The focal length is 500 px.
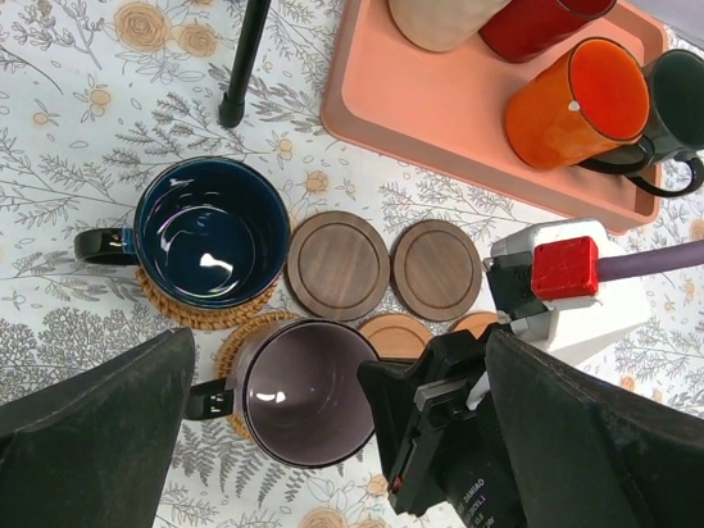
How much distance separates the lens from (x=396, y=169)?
44.4 cm

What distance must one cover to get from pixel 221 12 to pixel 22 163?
0.191 m

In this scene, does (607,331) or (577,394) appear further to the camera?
(607,331)

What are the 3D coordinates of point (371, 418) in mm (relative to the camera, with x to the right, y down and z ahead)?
(12, 95, 306)

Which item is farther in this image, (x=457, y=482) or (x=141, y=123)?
(x=141, y=123)

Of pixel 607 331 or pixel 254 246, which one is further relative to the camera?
pixel 254 246

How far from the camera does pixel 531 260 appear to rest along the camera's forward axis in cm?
17.4

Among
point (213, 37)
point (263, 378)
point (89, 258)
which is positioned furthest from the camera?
point (213, 37)

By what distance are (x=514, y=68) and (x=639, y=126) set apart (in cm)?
13.0

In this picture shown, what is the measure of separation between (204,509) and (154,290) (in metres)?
0.161

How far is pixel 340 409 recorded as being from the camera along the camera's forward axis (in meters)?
0.338

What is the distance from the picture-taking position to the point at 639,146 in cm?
42.8

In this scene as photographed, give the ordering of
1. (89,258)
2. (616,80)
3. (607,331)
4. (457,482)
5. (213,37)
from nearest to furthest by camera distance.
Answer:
(607,331) < (457,482) < (89,258) < (213,37) < (616,80)

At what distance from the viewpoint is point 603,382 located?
103 mm

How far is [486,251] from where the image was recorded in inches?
18.39

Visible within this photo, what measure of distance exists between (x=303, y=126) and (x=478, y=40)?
194 millimetres

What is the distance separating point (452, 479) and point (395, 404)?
6.0cm

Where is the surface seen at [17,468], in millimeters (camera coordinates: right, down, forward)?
(-47, 29, 69)

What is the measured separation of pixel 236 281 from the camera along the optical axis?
36.6 centimetres

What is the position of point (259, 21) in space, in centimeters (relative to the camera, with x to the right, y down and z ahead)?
(-5.6, -14.7, 30.8)

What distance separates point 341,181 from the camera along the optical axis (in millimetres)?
424

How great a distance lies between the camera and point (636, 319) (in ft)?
0.607

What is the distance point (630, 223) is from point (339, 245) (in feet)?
0.992
